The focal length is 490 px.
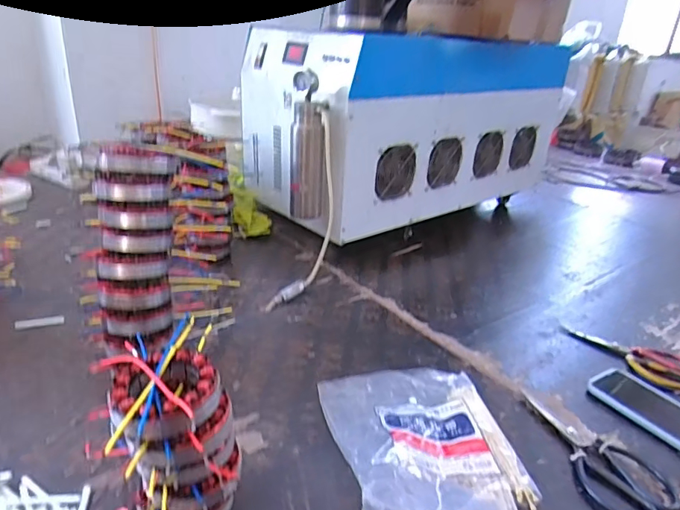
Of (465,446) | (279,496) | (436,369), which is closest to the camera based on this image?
(279,496)

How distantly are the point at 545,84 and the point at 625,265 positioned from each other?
492mm

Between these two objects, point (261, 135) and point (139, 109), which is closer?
point (261, 135)

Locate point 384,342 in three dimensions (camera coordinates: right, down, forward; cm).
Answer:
(6.8, 13.4, 74.8)

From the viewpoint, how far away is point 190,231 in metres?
0.913

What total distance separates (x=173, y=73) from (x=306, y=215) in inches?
31.89

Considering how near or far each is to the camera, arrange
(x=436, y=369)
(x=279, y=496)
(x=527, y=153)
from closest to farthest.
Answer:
(x=279, y=496), (x=436, y=369), (x=527, y=153)

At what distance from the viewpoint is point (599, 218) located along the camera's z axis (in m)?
1.722

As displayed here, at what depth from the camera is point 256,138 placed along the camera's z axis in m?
1.093

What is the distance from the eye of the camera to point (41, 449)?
522 mm

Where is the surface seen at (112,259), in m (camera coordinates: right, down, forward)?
(-0.274, 0.006, 0.591)

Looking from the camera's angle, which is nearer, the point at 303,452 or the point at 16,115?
the point at 303,452

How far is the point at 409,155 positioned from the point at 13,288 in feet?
2.472

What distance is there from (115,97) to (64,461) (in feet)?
3.898

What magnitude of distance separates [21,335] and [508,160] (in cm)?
109.2

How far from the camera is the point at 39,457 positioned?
512 millimetres

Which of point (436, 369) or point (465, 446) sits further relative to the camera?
point (436, 369)

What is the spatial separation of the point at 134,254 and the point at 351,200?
0.448 m

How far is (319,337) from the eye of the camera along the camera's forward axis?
0.749m

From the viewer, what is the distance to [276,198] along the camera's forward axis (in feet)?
3.585

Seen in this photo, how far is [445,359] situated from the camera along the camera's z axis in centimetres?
71.8

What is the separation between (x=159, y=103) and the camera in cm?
148.6

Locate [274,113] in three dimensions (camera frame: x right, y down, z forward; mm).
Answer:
(-137, -294, 1021)
